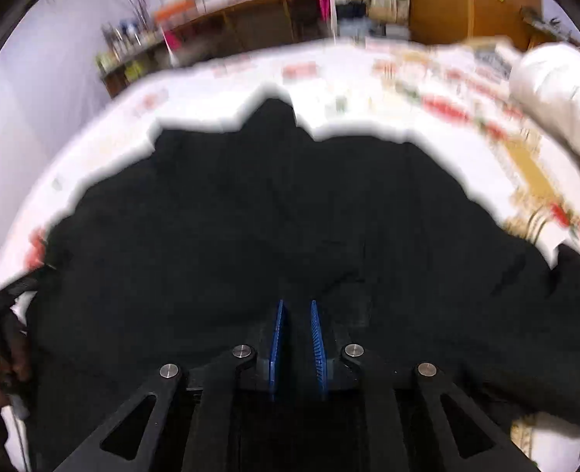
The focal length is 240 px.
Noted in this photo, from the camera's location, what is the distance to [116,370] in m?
0.110

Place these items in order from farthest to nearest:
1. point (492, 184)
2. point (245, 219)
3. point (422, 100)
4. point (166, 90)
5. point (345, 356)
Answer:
point (166, 90) > point (422, 100) > point (492, 184) > point (245, 219) > point (345, 356)

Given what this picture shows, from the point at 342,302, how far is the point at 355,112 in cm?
30.0

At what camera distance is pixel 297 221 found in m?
0.160

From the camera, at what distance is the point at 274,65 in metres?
0.562

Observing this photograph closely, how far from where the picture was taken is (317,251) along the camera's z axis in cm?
14.6

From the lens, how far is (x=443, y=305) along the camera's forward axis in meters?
0.112

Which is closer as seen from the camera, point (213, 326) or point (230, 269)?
point (213, 326)

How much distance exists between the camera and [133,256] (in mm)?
169

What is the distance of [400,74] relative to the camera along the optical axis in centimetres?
43.0

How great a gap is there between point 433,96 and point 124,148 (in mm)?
650

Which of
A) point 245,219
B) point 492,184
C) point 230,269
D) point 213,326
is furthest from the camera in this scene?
point 492,184

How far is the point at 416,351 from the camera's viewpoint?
10.0 centimetres

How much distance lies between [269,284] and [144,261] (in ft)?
0.354

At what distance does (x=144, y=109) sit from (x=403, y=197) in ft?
2.464

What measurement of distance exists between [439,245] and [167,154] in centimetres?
26.8

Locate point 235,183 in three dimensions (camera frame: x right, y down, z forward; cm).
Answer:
(-4.6, -4.4, 19.1)

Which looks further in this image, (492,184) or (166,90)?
(166,90)

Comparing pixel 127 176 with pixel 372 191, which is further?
pixel 127 176

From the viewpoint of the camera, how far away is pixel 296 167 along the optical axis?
183 millimetres

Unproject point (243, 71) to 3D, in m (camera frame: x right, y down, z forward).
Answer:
(-0.138, -0.486, 0.568)

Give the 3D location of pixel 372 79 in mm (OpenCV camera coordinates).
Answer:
(172, -335, 404)

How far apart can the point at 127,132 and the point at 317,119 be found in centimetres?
48.8
